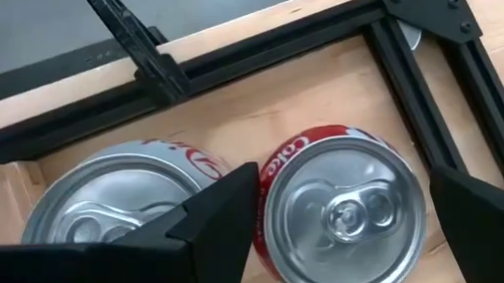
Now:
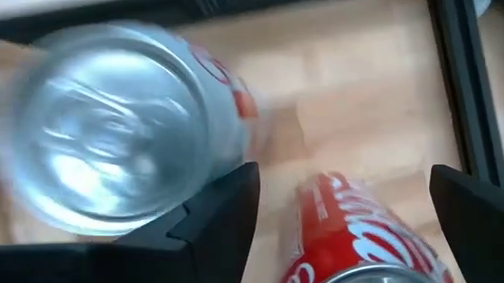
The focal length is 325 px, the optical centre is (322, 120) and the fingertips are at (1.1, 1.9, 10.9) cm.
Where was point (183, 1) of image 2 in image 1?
[148, 93]
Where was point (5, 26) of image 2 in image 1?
out of view
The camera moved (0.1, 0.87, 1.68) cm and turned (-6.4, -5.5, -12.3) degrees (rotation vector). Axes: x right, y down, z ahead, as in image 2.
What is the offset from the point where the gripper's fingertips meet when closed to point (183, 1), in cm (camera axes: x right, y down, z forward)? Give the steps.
Match in image 1: (148, 93)
Lens distortion: small
Corrected for the turn = (148, 93) rotated by (6.4, 5.5, 12.3) degrees = (196, 26)
Parallax in y = 26 - 1 = 25 px
Pixels from centre = 26 - 120 = -94 px
Depth = (focal length × move down - pixels from centre × move ahead) / parallax = (325 × 0.87 - (-94) × 1.68) / 25 = (282.75 - (-157.92)) / 25 = 440.67 / 25 = 17.6 cm
Right of the camera = (x - centre x) × depth / focal length = (183 - 322) × 17.6 / 325 = -7.5 cm
Down from the camera = (y - centre y) × depth / focal length = (1 - 120) × 17.6 / 325 = -6.4 cm
From the fingertips = (right, down, depth) - fingertips = (-7.5, -6.4, 17.6) - (1.1, 1.9, 10.9) = (-8.6, -8.3, 6.7) cm
Between the fingers? no
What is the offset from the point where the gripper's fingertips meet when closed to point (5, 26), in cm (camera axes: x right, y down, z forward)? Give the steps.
Match in image 1: out of view, so can't triangulate
Estimated depth ≈ 18.1 cm
Right of the camera ≈ -17.9 cm
Down from the camera ≈ -5.3 cm
From the fingertips = (right, down, depth) - fingertips = (-17.9, -5.3, 18.1) - (1.1, 1.9, 10.9) = (-19.0, -7.2, 7.2) cm
Between the fingers? no
